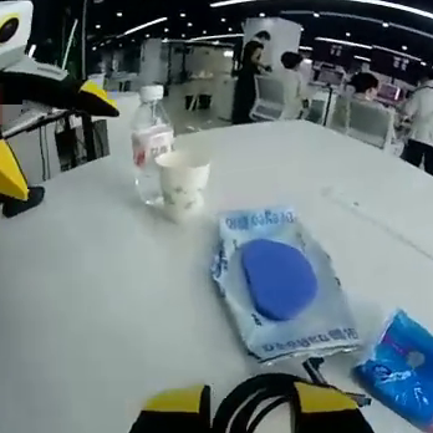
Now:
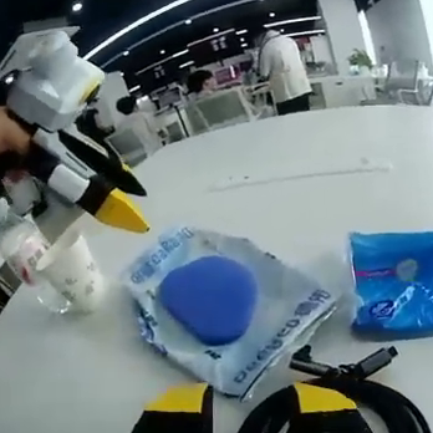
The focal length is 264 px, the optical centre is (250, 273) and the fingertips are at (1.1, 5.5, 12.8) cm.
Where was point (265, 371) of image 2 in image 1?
[287, 355]
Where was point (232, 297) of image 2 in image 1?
[293, 290]
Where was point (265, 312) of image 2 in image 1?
[309, 318]
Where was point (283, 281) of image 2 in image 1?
[334, 305]
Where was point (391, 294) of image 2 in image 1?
[393, 366]
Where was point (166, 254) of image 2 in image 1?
[264, 222]
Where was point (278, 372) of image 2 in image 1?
[293, 363]
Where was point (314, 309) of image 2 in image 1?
[342, 339]
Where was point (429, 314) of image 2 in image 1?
[406, 397]
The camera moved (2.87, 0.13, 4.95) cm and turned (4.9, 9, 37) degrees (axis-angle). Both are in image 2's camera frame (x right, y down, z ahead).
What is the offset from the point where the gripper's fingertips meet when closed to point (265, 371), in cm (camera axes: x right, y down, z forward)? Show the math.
Match in image 1: (287, 355)
Lens distortion: too large to triangulate
Depth by eye ≈ 14.8 cm
Right of the camera ≈ 0.9 cm
Down from the camera ≈ 5.8 cm
From the fingertips = (right, down, depth) − fingertips = (0.9, 5.8, 14.8) − (1.1, 5.5, 12.8) = (-0.2, 0.3, 2.0) cm
Is that point where the fingertips would close? no
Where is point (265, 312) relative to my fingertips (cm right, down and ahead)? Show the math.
Match in image 1: (309, 318)
Lens distortion: too large to triangulate
Depth by eye ≈ 19.6 cm
Right of the camera = (x − centre x) × depth / focal length = (265 − 250) × 19.6 / 264 = 1.1 cm
Down from the camera = (y − centre y) × depth / focal length = (312 − 273) × 19.6 / 264 = 2.9 cm
From the fingertips = (right, down, depth) − fingertips = (1.1, 2.9, 19.6) − (1.1, 5.5, 12.8) = (0.0, -2.6, 6.8) cm
Is that point where the fingertips would close? no
